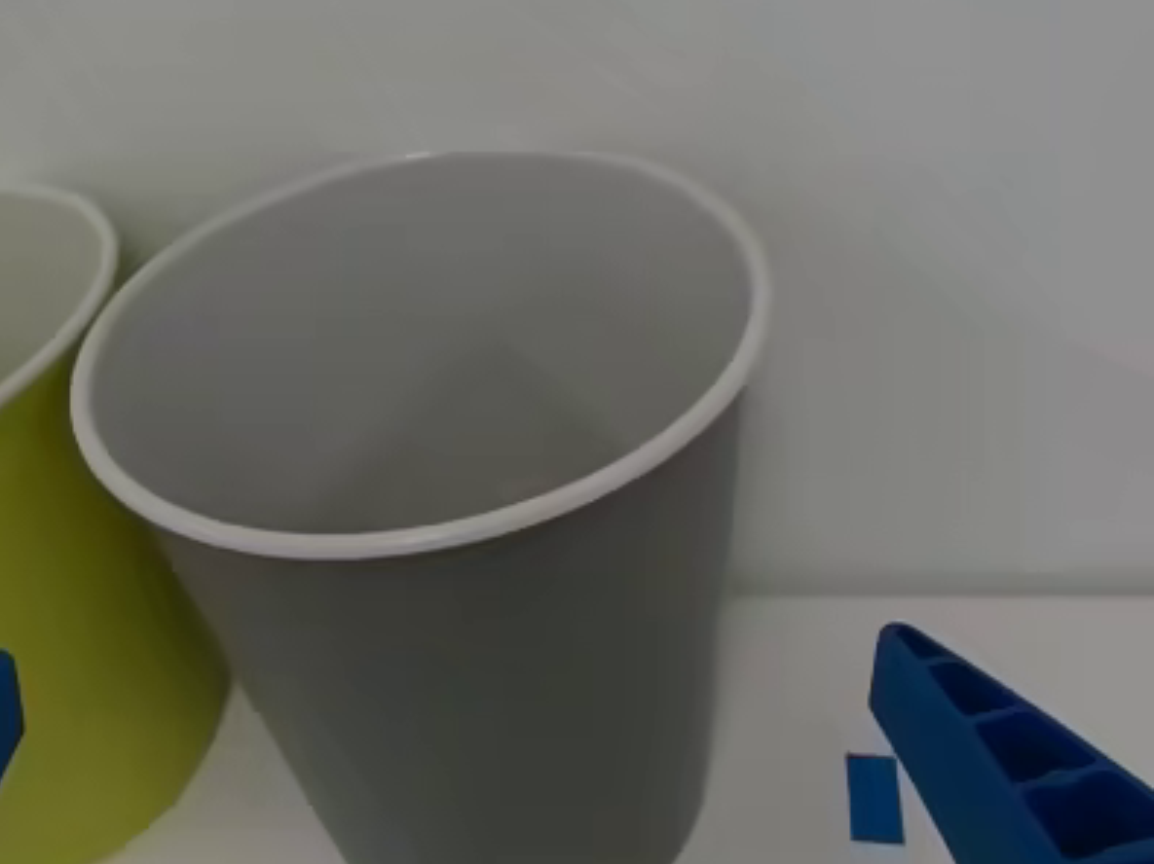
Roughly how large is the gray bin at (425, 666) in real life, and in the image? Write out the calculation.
Real span: about 25.9 cm
Edges: (350, 863), (447, 155)
Span in the image = sqrt((447 - 350)^2 + (863 - 155)^2) = 715 px
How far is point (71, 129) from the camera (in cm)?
45.4
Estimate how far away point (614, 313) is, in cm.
41.6
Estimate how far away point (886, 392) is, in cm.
45.7
